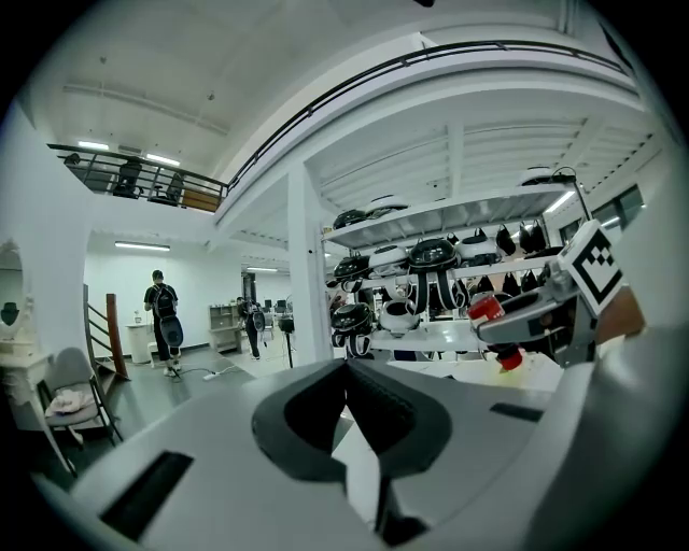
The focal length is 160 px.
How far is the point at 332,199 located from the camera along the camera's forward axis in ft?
8.189

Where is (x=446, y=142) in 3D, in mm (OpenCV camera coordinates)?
(1151, -1511, 1337)

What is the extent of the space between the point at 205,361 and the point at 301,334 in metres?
2.772

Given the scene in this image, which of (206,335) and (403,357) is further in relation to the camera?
(206,335)

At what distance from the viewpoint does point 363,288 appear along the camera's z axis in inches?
44.19

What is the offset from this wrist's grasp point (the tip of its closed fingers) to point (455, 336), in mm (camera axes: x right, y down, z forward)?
(717, 332, 788)

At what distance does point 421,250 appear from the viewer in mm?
915

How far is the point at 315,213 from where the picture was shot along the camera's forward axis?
4.602 ft

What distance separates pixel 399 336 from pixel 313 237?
3.332 feet

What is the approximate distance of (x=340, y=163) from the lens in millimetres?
1725

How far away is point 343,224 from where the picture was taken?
124.9 cm

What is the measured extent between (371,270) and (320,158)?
3.867 feet

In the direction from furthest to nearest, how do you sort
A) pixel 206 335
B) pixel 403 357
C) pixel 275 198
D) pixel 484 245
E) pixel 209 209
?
pixel 206 335, pixel 209 209, pixel 275 198, pixel 403 357, pixel 484 245

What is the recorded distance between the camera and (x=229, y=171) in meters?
3.708

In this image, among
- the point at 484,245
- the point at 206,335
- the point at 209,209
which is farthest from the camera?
the point at 206,335

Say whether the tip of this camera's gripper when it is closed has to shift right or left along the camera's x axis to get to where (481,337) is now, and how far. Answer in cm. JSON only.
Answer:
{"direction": "right", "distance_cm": 16.0}

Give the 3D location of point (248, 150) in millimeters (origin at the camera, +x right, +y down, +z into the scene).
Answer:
(-2437, -3245, 3182)

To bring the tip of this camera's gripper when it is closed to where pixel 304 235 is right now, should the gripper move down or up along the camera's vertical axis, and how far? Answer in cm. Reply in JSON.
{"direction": "up", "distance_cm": 39.2}

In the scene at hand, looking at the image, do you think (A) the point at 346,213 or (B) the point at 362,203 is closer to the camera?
(A) the point at 346,213

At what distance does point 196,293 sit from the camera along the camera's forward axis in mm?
3119

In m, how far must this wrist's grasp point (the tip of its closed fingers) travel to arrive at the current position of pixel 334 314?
1.224

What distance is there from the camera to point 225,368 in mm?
2157

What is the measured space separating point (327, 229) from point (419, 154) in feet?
4.934

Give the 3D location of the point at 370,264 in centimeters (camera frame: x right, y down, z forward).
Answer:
(19.0, -8.8, 112.6)

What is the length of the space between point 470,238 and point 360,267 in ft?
2.760

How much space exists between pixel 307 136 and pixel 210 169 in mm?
5540

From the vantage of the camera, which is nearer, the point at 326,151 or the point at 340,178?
the point at 326,151
